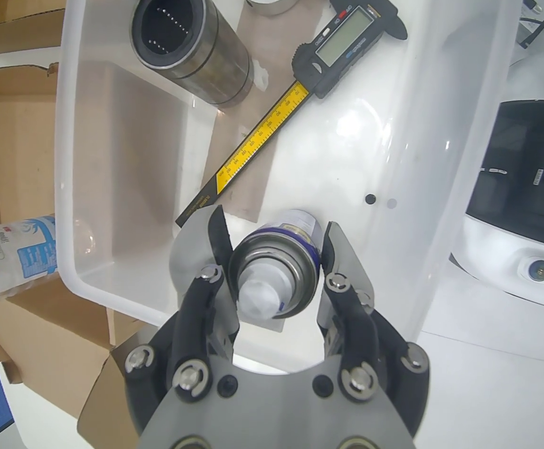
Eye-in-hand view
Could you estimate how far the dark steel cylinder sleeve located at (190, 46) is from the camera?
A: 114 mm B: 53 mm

A

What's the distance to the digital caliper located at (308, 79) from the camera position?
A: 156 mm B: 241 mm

A

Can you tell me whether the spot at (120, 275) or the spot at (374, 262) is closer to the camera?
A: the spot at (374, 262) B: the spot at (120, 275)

B

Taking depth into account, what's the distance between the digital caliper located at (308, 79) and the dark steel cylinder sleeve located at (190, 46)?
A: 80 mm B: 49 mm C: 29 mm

A

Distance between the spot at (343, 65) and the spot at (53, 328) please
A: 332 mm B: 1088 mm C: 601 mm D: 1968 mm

A

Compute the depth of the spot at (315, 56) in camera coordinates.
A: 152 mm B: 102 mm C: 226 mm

A

